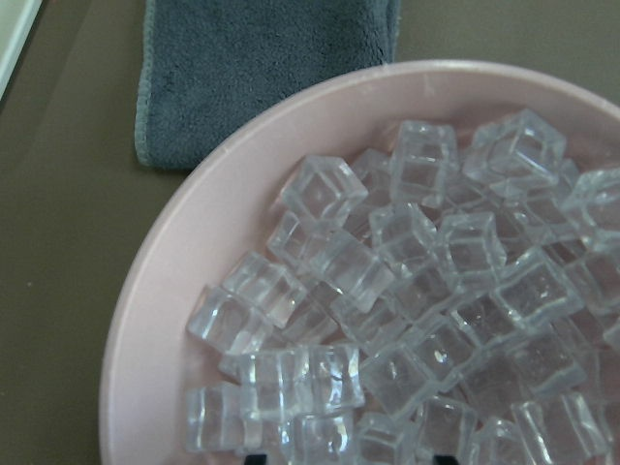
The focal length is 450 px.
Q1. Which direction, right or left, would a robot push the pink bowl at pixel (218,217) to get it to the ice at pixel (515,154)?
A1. right

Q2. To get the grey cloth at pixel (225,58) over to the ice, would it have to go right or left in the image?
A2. right

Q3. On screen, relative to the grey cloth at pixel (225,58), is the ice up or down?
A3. down

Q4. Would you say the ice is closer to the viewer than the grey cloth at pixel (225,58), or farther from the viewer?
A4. closer

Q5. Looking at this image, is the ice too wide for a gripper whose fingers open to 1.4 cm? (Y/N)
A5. Y

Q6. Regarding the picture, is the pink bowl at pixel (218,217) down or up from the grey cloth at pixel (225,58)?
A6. down

